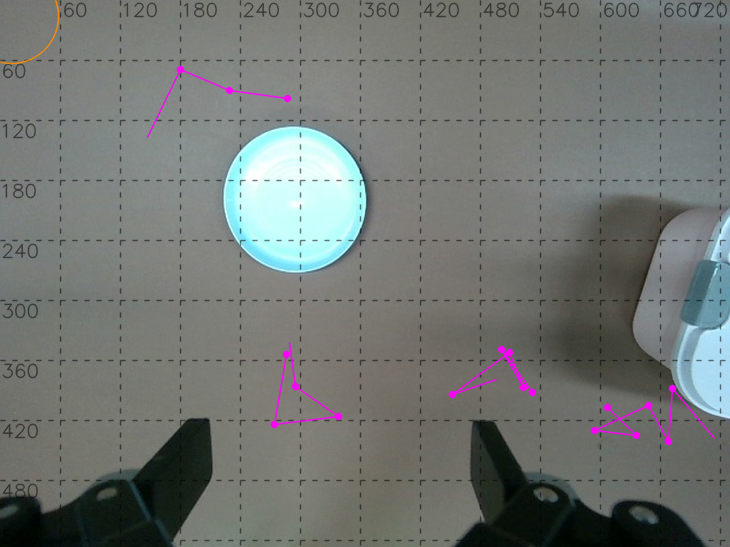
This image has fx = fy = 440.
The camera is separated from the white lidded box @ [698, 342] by 43.1 centimeters.
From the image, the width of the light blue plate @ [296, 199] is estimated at 18.6 centimeters.
